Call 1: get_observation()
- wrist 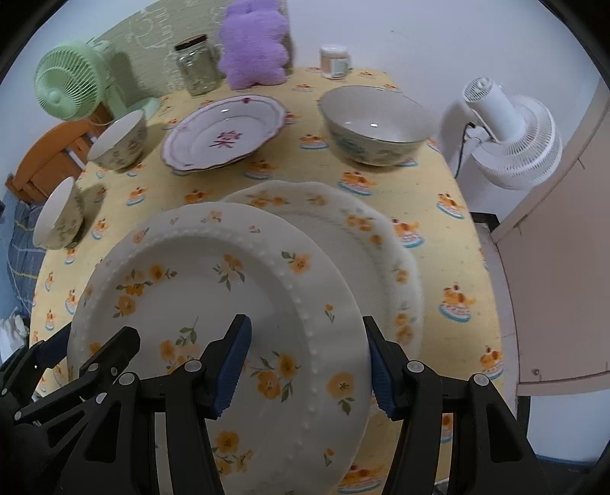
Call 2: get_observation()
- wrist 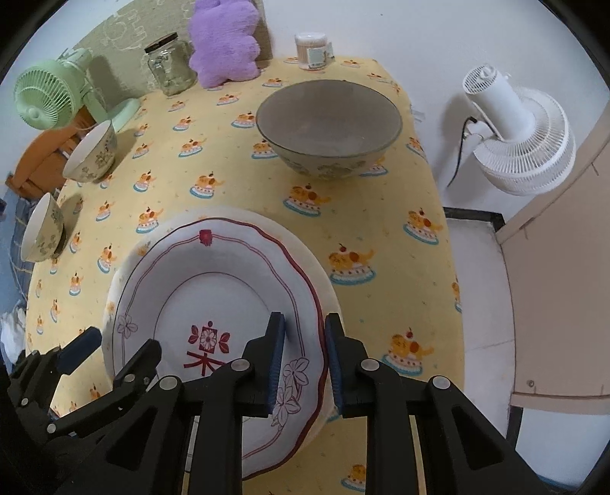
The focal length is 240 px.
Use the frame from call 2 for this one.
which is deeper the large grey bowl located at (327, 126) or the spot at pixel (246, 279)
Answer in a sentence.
Of the large grey bowl located at (327, 126) and the spot at pixel (246, 279), the more remote from the camera is the large grey bowl located at (327, 126).
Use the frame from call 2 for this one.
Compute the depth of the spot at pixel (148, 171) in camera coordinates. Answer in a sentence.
From the lens, the spot at pixel (148, 171) is about 262 mm away.
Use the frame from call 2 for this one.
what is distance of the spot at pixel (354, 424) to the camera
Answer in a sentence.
Along the camera's viewing axis, the spot at pixel (354, 424) is 148 mm out.
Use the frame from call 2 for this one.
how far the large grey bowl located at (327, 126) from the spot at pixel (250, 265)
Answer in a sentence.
The real-world distance between the large grey bowl located at (327, 126) and the spot at pixel (250, 265) is approximately 171 mm.
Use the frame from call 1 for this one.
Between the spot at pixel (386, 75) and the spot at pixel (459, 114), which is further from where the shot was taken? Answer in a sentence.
Of the spot at pixel (459, 114) and the spot at pixel (386, 75), the one with the larger depth is the spot at pixel (459, 114).
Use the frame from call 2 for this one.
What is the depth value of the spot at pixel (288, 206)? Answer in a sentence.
The spot at pixel (288, 206) appears at a camera distance of 218 mm.
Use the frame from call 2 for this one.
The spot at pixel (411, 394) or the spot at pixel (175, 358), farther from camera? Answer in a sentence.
Of the spot at pixel (411, 394) and the spot at pixel (175, 358), the more remote from the camera is the spot at pixel (175, 358).
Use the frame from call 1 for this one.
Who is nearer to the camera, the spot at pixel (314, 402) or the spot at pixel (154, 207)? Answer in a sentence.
Between the spot at pixel (314, 402) and the spot at pixel (154, 207), the one that comes first in depth is the spot at pixel (314, 402).
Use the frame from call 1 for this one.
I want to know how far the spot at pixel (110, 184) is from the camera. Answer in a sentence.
The camera is separated from the spot at pixel (110, 184) by 288 mm.
